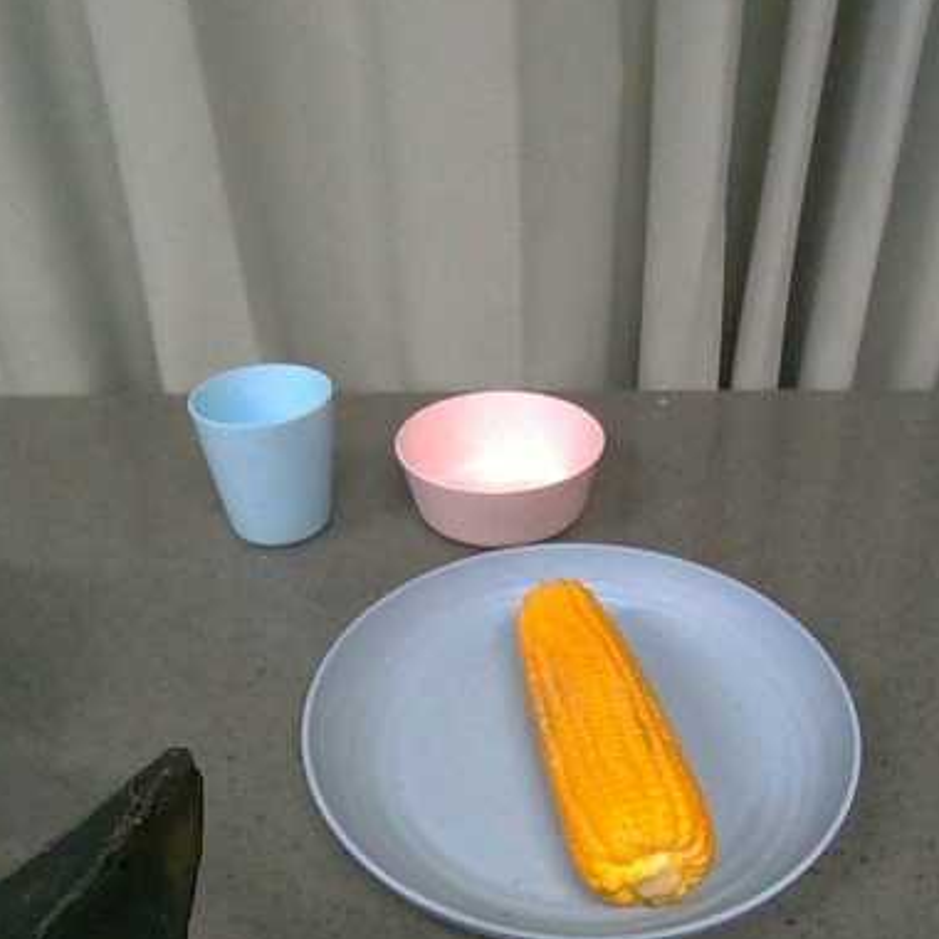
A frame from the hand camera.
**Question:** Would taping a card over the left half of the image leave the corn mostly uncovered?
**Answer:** Yes.

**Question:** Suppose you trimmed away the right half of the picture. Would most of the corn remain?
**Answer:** No.

